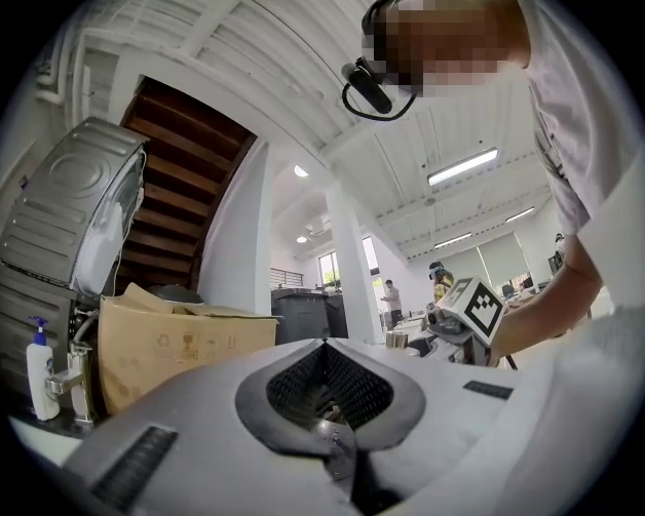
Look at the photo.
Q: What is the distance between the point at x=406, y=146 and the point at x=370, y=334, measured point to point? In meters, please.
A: 2.26 m
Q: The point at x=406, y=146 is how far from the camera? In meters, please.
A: 1.63 m
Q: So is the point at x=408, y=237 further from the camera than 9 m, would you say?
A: no
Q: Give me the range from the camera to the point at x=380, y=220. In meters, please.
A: 3.07 m
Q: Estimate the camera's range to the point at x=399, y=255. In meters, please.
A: 4.63 m
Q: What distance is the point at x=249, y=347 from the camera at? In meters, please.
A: 0.42 m
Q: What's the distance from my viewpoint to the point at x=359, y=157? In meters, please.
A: 1.80 m
